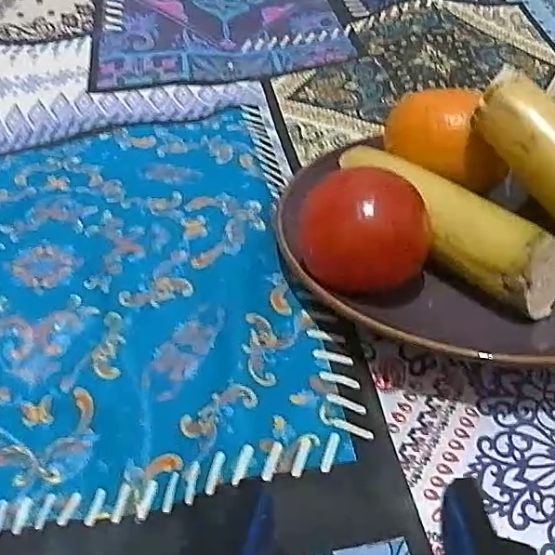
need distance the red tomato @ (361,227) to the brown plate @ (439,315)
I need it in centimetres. The brown plate @ (439,315) lies at a distance from the red tomato @ (361,227) of about 4.9 centimetres.
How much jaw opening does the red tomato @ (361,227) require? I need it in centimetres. Edge to edge, the red tomato @ (361,227) spans 4.9 centimetres.
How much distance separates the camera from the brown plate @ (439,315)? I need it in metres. Measured from the camera, the brown plate @ (439,315) is 0.222 metres away.
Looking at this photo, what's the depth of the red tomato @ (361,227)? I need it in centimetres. Relative to the camera, the red tomato @ (361,227) sits at a depth of 19.6 centimetres.
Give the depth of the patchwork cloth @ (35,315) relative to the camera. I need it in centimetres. From the viewpoint of this photo, the patchwork cloth @ (35,315) is 21.7 centimetres away.
